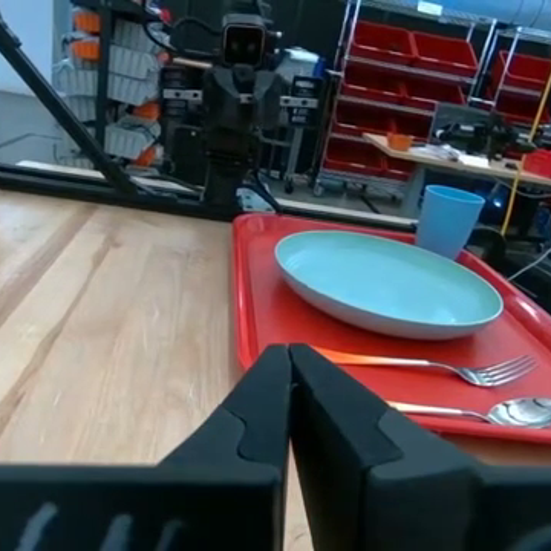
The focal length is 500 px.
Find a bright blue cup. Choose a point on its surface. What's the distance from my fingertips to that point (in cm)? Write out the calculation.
Where the fingertips would meet: at (283, 362), depth ≈ 10.9 cm
Bright blue cup: at (453, 205), depth ≈ 63.7 cm
Forward = object depth − fingertip depth = 63.7 − 10.9 = 52.8 cm
Right of the fingertips ≈ 27.1 cm
Down from the fingertips ≈ -11.1 cm
Total distance = √(forward² + right² + down²) = √(52.8² + 27.1² + (-11.1)²) = 60.4 cm
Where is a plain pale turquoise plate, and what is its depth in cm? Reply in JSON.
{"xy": [381, 283], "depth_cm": 58.5}
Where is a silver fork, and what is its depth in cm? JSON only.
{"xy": [490, 375], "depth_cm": 43.5}
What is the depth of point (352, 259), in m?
0.614
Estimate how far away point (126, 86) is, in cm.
264.1
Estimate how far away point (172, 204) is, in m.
0.717
